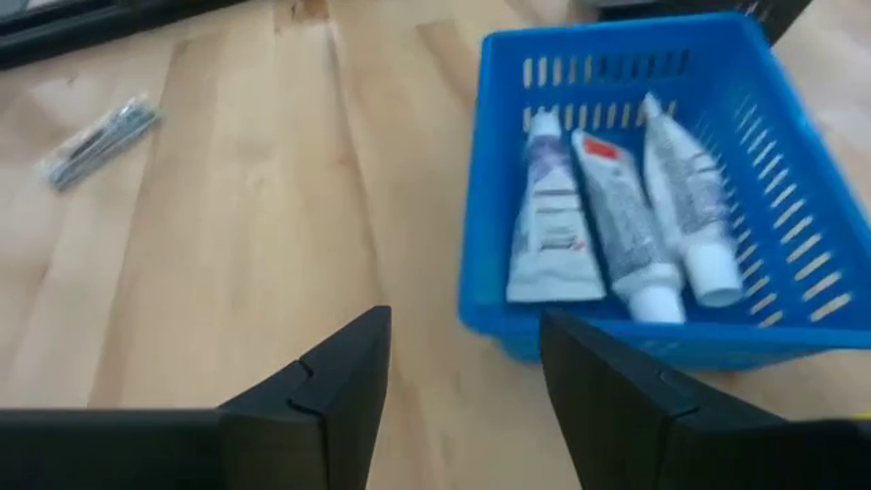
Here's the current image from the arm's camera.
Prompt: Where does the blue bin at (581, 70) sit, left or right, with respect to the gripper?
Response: right

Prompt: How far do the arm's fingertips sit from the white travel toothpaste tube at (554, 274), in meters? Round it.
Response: approximately 0.08 meters

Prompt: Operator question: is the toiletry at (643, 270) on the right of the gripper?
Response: yes

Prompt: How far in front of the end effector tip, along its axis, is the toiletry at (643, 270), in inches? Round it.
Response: approximately 2 inches

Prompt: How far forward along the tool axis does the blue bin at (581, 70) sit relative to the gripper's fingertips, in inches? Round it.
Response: approximately 5 inches

